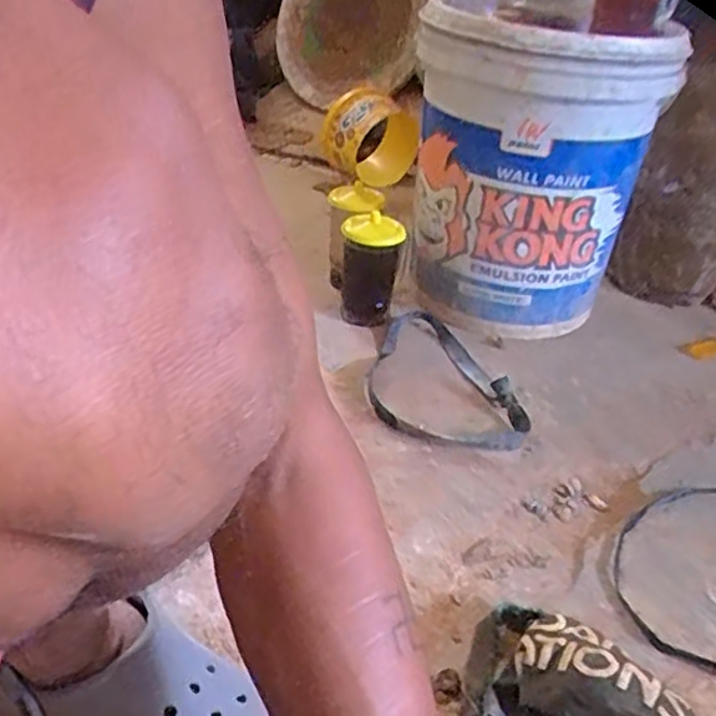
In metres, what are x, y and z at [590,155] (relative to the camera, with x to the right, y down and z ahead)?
(0.279, -0.243, 0.875)

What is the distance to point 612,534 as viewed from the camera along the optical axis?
68.1 centimetres

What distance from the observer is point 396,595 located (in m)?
0.323

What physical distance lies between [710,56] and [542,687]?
1268 mm

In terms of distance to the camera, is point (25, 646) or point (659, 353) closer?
point (25, 646)

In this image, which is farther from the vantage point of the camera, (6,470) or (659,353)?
(659,353)

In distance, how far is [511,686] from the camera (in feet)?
1.640

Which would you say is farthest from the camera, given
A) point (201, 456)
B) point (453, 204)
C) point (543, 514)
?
point (453, 204)

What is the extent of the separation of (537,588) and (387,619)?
33.9 cm

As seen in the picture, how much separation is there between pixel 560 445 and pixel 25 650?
1.847ft

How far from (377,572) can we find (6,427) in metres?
0.227

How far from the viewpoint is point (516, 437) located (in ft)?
2.550

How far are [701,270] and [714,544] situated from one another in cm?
52.3

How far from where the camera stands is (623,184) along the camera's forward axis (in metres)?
0.937

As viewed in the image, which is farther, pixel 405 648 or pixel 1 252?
pixel 405 648

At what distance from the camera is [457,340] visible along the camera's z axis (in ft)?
3.093

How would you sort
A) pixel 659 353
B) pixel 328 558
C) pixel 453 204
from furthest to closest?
pixel 659 353 → pixel 453 204 → pixel 328 558

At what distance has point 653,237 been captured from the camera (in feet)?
3.679

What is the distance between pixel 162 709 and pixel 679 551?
47.7 cm

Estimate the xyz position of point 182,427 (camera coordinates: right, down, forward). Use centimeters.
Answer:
(-3.4, 1.4, 14.2)

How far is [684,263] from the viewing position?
3.496 feet

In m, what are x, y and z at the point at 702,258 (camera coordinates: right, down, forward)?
(0.499, -0.144, 1.046)

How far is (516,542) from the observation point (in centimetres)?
65.8
